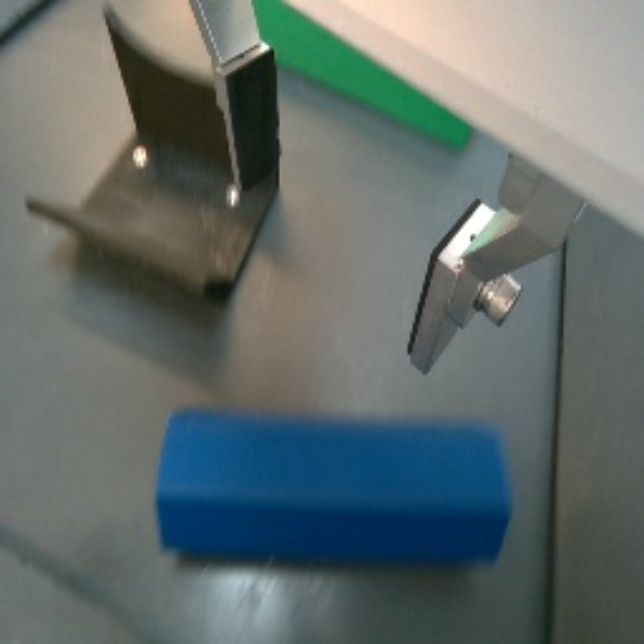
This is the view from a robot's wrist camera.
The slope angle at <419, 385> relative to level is 0 deg.
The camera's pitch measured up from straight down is 33 deg.
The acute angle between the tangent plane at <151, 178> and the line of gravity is 90 deg.
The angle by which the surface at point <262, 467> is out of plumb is 89 deg.
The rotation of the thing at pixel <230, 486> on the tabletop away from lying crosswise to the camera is 0 deg.
